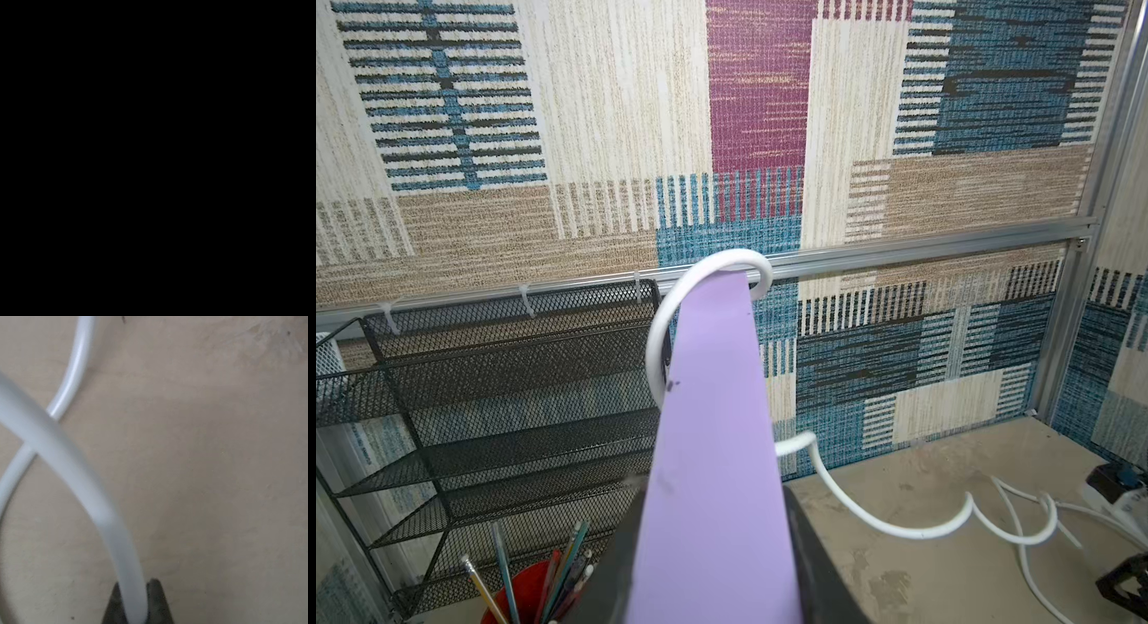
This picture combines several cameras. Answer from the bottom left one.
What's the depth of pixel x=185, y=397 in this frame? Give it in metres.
0.13 metres

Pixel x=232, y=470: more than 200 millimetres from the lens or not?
no

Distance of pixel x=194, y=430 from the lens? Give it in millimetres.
128 millimetres

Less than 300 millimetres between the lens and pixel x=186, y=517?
yes

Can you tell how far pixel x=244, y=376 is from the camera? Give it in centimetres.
13 centimetres

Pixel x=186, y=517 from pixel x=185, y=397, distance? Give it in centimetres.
5 centimetres

